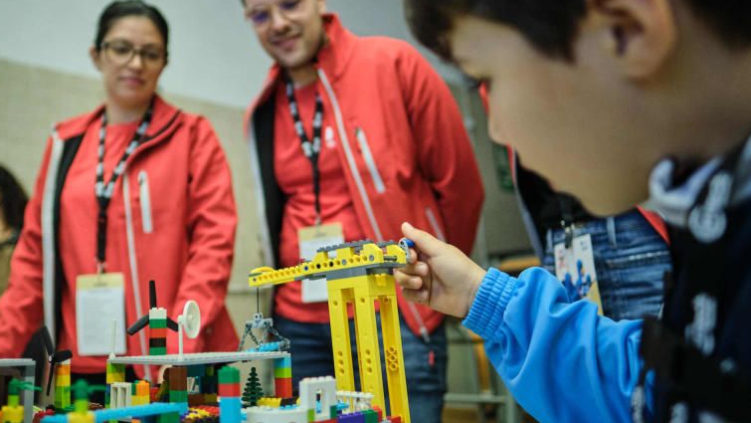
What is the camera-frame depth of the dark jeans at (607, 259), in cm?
122.6
